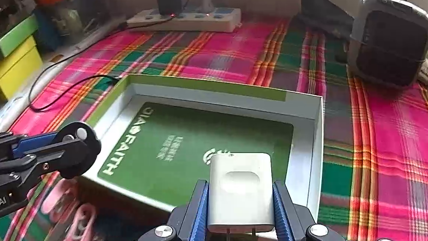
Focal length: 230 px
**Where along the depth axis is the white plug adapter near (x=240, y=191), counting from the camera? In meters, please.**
0.104

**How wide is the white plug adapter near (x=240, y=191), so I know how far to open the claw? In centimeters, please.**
3.0

